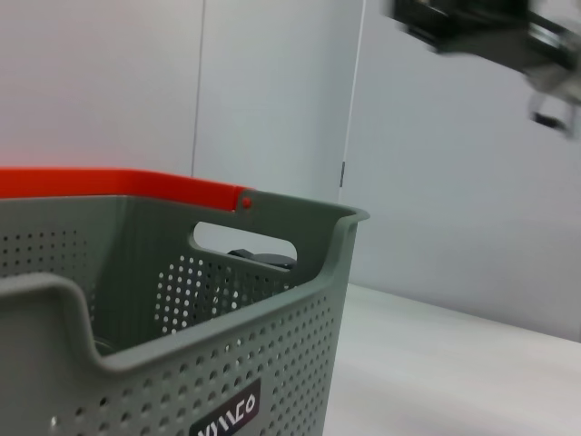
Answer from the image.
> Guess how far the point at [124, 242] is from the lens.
20.2 inches.
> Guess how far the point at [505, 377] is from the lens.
24.9 inches.
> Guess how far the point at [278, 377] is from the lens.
12.5 inches.
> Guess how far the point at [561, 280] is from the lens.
32.3 inches.
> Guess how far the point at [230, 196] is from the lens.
19.3 inches.
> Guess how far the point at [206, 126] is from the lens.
24.3 inches.
